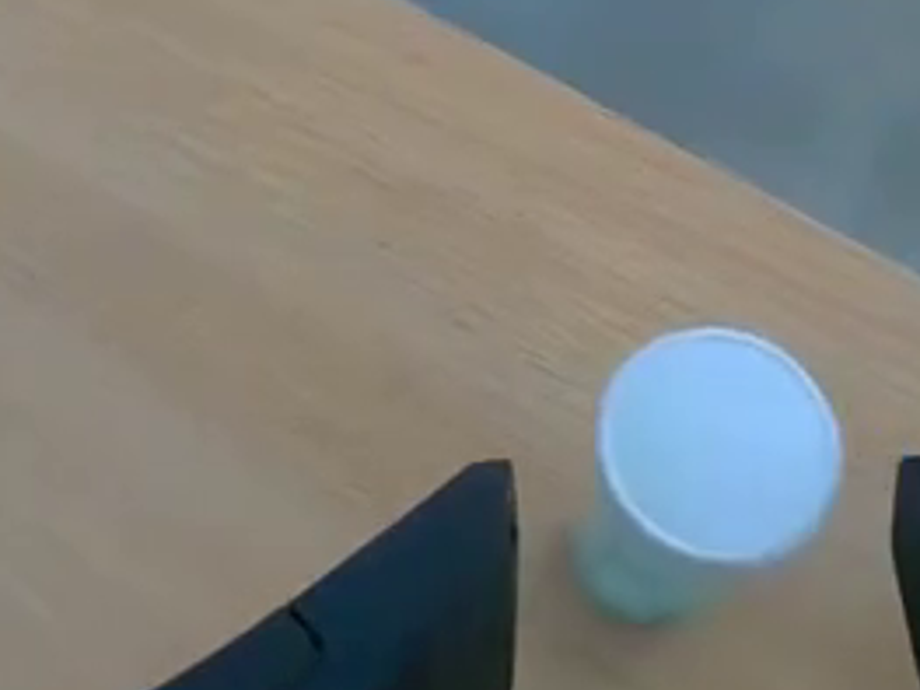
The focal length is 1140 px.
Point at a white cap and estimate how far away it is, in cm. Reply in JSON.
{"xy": [722, 436], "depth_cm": 12.3}
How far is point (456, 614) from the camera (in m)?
0.077
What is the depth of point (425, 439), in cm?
18.1
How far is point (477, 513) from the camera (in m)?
0.092
